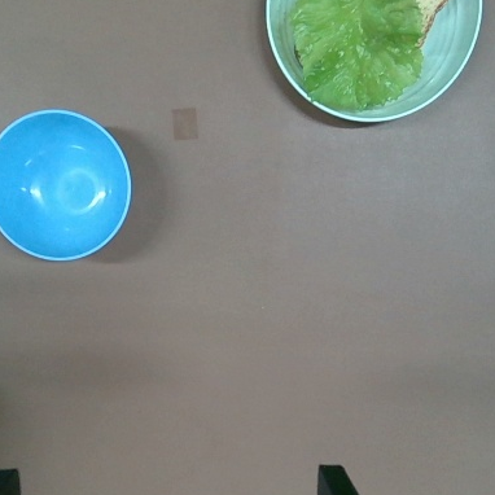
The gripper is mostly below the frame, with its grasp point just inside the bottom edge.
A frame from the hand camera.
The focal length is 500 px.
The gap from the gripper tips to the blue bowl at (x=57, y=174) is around 400 millimeters.
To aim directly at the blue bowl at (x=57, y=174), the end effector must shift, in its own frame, up.
